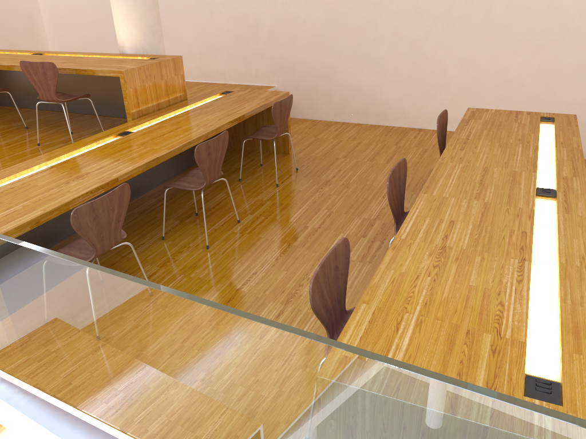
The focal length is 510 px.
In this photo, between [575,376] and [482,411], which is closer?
[482,411]

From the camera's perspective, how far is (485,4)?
16.0 feet

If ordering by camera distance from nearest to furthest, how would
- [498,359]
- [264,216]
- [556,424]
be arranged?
[556,424] < [498,359] < [264,216]

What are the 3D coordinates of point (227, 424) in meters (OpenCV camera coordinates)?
(-0.21, 0.66, 1.62)

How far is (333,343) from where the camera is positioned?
4.16ft

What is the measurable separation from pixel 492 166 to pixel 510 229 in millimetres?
784

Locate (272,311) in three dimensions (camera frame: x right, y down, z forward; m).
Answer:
(-0.11, 0.49, 2.68)

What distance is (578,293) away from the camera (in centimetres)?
171

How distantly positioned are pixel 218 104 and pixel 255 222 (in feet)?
4.22

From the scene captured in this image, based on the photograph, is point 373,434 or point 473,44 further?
point 473,44

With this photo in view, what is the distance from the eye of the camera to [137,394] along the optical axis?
183 cm

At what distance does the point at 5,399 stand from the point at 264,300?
1.32 meters

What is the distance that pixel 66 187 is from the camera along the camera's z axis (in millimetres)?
2747

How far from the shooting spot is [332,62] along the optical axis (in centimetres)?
575

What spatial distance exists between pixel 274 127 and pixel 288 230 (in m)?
1.29

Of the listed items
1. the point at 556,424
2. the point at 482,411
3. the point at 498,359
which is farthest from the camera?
the point at 498,359

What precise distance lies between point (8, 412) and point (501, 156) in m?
2.91

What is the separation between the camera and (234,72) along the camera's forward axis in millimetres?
6320

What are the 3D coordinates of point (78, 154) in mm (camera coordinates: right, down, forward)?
(-1408, -425, 3324)

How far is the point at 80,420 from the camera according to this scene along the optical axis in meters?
2.29

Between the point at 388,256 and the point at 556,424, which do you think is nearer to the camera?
the point at 556,424

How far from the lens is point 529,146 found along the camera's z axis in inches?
122

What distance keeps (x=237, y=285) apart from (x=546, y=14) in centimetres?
396
